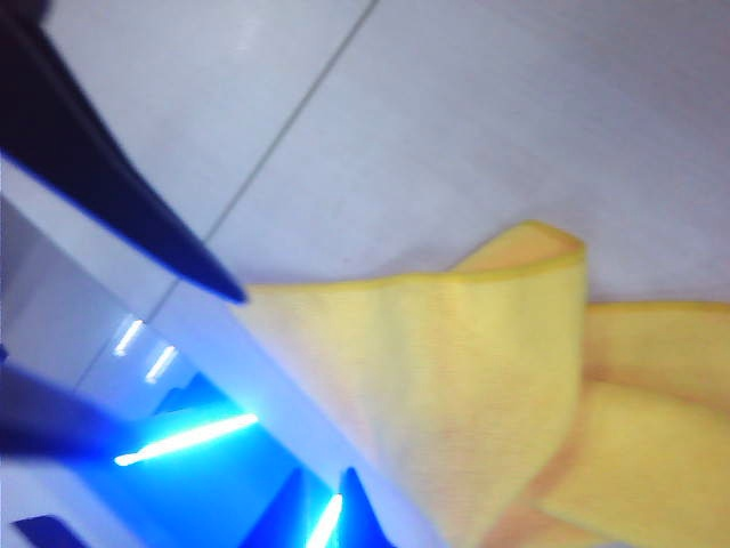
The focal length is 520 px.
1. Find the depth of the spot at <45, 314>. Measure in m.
1.178m
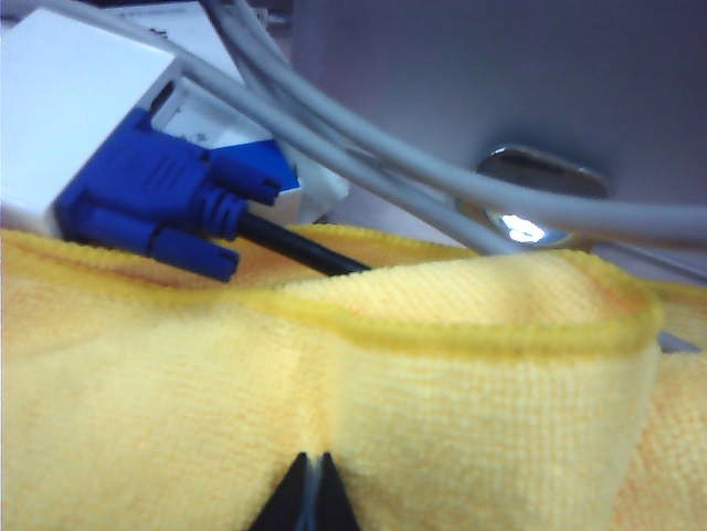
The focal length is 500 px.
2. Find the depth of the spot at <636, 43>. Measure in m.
0.129m
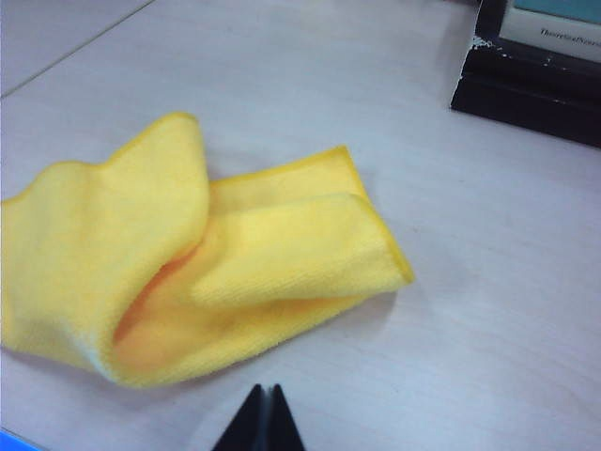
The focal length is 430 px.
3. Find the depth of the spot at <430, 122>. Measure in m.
0.339m
